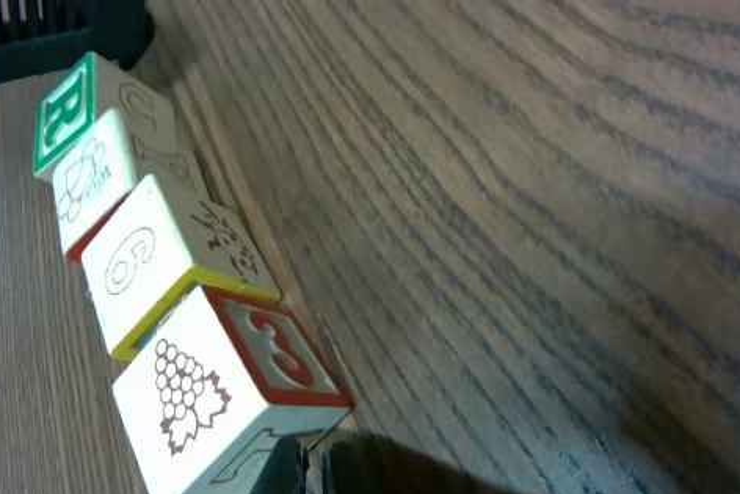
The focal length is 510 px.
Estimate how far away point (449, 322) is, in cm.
10.0
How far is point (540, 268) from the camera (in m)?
0.093
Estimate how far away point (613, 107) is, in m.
0.093
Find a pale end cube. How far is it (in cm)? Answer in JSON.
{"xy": [229, 385], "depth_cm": 8.7}
